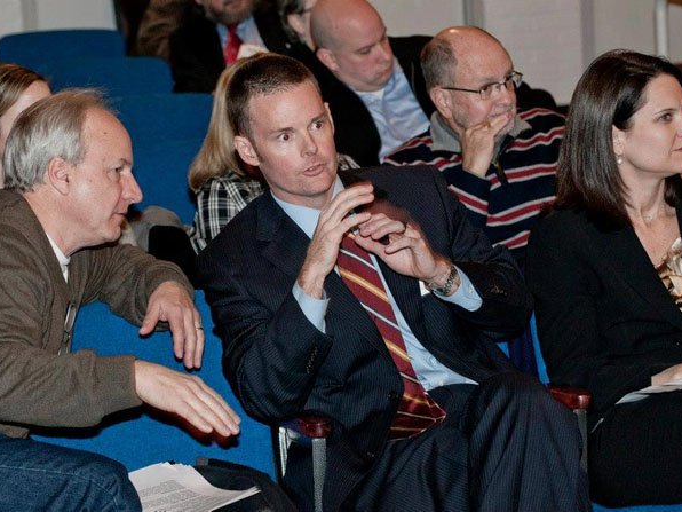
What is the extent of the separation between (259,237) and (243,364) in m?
0.37

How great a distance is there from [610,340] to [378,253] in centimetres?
79

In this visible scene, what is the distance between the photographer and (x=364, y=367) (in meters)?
4.39

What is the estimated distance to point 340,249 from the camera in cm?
455

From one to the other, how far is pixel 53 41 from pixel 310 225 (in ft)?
18.6

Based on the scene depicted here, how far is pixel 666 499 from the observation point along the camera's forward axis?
4312 millimetres

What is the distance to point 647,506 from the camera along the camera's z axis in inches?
171

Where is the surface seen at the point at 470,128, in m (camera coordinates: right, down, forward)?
(0.38, -0.37, 5.86)

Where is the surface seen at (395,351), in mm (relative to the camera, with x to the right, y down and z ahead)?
(121, 211, 4457)

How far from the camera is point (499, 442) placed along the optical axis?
398 centimetres

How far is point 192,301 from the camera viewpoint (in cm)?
454

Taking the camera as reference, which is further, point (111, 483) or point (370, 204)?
point (370, 204)

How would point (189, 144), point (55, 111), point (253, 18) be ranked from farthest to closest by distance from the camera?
1. point (253, 18)
2. point (189, 144)
3. point (55, 111)

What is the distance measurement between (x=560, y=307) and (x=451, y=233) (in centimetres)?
31

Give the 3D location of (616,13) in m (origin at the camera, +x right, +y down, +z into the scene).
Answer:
(1.64, -1.44, 11.95)

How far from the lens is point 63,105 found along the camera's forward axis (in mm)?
4206

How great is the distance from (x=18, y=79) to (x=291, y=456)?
147 centimetres

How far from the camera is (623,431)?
4496 millimetres

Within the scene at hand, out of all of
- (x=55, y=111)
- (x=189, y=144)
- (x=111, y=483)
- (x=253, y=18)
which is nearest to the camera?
(x=111, y=483)

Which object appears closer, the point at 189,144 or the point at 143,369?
the point at 143,369

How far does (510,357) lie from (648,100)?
2.35 ft

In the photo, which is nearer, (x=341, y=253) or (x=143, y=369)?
(x=143, y=369)

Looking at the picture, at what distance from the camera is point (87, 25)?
11.9m
